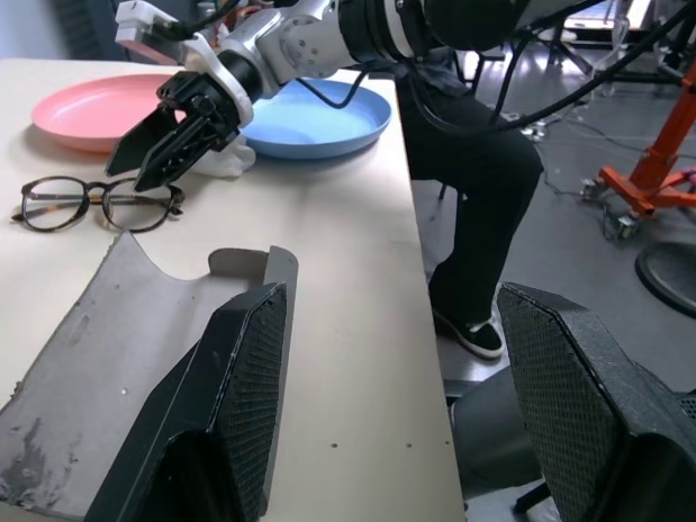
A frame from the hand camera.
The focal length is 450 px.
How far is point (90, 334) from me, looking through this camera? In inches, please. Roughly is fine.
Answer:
I'd estimate 9 in.
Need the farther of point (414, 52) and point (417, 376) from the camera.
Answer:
Point (414, 52) is further.
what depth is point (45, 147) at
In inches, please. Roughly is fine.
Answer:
Somewhere near 18 in.
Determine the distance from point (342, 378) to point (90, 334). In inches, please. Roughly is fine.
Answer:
Best guess: 5 in.
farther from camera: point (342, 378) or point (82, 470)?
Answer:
That's point (342, 378).
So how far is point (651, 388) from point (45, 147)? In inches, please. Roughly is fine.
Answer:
It comes to 22 in.
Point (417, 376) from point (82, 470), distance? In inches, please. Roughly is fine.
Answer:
Roughly 7 in in a straight line.
